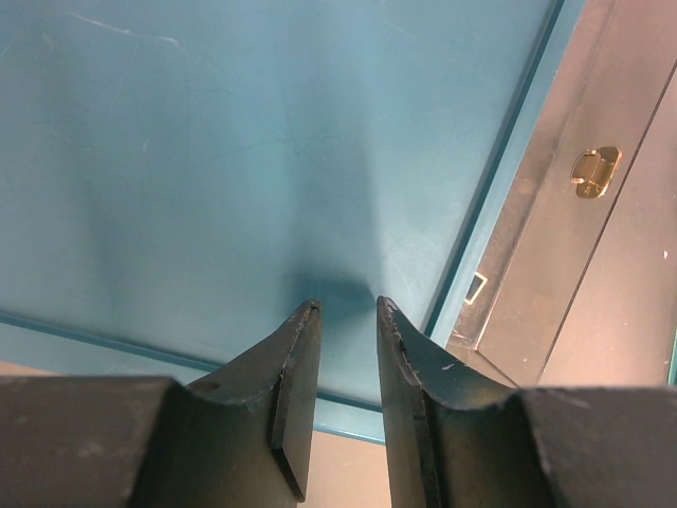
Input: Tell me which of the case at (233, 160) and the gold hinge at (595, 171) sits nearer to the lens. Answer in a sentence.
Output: Comparing the case at (233, 160) and the gold hinge at (595, 171), the smaller distance from the camera belongs to the case.
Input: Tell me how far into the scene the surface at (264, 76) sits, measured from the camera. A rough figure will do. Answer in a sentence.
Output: Looking through the camera, the surface at (264, 76) is about 13 cm away.
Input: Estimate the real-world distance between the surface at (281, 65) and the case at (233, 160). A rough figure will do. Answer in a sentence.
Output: As the crow flies, the surface at (281, 65) to the case at (233, 160) is 3 cm.
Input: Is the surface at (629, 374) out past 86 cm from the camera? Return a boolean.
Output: false
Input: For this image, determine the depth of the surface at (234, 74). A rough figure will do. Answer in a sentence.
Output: The camera is separated from the surface at (234, 74) by 13 cm.
